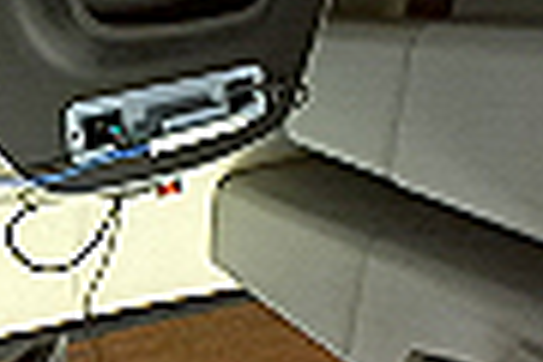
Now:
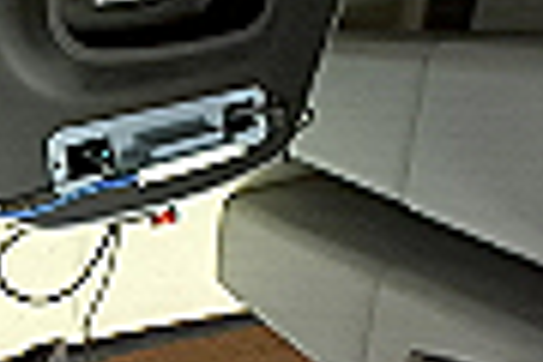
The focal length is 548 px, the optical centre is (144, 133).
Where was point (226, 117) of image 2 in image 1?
[228, 93]
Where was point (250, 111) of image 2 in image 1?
[250, 87]
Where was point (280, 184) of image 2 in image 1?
[269, 165]
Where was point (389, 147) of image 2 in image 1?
[376, 126]
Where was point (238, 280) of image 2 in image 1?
[231, 258]
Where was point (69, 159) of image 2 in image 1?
[86, 130]
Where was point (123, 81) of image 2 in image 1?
[134, 57]
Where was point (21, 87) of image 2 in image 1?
[41, 62]
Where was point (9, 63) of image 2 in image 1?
[30, 39]
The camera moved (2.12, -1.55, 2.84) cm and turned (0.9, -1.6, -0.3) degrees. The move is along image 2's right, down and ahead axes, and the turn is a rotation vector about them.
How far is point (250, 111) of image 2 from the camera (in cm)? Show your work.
Match in image 1: (250, 87)
Lens distortion: small
Corrected for the turn = (250, 87) rotated by (-0.9, 1.6, 0.3) degrees = (266, 96)
Disparity in x = 266 - 250 = 16 px
Pixels from centre = 266 - 144 = 122 px
Depth = (focal length × move right - pixels from centre × move ahead) / disparity = (548 × 2.12 - 122 × 2.84) / 16 = (1161.76 - 346.48) / 16 = 815.28 / 16 = 51.0 cm
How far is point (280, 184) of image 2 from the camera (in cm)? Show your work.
Match in image 1: (269, 165)
Lens distortion: small
Corrected for the turn = (269, 165) rotated by (-0.9, 1.6, 0.3) degrees = (285, 175)
Disparity in y = 175 - 184 = -9 px, too small to triangulate
Depth by eye ≈ 103.7 cm
